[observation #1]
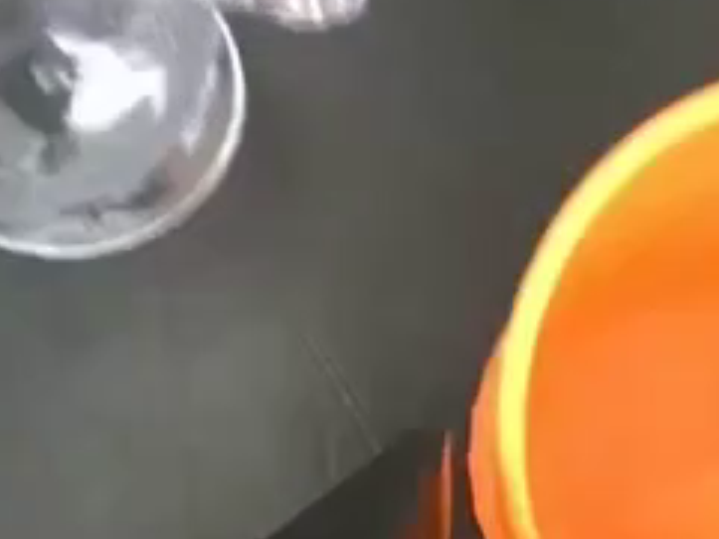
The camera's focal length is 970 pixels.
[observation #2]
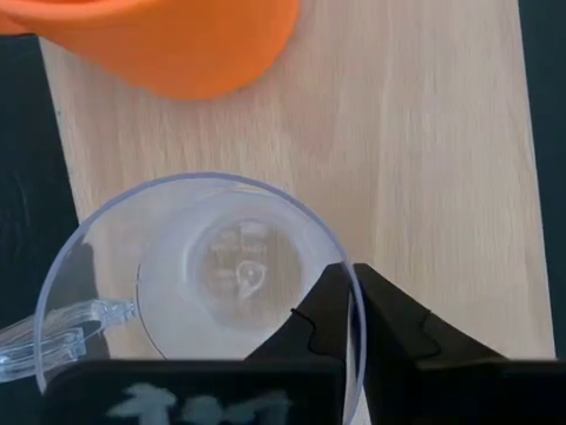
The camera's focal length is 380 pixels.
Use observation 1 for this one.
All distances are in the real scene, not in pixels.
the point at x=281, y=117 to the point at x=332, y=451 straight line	3 in.
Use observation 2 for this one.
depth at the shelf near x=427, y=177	6 in.
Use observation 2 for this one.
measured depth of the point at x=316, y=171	6 in.
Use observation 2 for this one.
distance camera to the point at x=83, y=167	7 in.
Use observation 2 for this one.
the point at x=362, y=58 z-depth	6 in.
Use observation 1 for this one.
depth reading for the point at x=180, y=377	8 in.
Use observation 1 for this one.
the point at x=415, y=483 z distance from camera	3 in.
